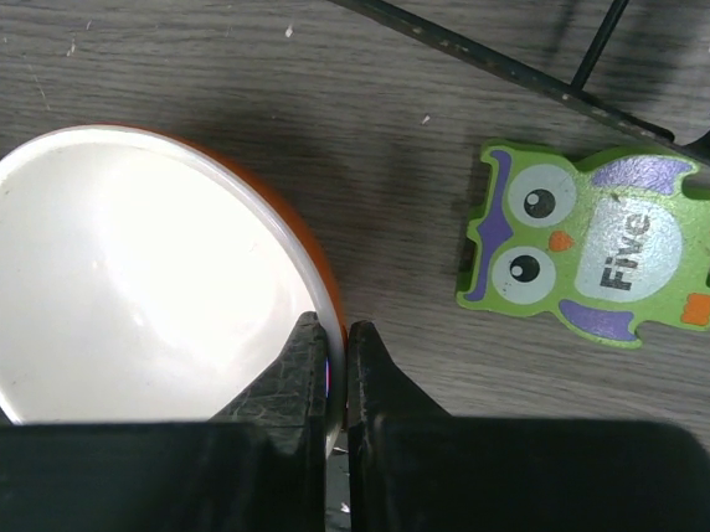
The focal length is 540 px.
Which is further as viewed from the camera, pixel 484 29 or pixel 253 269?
pixel 253 269

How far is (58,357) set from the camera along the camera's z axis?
17.4 cm

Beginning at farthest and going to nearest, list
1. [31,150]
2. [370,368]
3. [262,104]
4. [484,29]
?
[262,104], [484,29], [31,150], [370,368]

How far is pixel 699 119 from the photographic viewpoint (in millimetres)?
146

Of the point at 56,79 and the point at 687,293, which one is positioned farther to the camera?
the point at 56,79

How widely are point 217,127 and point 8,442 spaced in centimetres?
15.8

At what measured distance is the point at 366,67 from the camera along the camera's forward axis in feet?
0.530

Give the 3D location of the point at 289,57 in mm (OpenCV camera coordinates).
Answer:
(-20, -64, 165)

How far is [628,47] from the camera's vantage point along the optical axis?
0.475 ft

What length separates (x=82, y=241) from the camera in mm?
169

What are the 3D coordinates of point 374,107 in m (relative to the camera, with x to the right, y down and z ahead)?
(0.006, -0.049, 0.165)

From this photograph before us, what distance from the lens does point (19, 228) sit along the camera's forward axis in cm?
15.2

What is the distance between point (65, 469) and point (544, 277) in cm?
13.9

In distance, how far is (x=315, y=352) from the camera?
11.3 cm

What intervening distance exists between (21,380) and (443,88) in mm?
158

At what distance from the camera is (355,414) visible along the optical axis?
82mm

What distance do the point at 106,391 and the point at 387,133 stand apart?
0.415ft

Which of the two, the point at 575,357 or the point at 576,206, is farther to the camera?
the point at 575,357

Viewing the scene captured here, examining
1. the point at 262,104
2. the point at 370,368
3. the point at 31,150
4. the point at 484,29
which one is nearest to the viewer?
the point at 370,368

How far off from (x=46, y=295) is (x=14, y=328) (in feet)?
0.043

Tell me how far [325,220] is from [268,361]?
0.169ft

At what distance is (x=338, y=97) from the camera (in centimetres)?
16.6

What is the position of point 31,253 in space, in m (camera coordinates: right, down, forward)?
(-0.097, -0.004, 0.160)
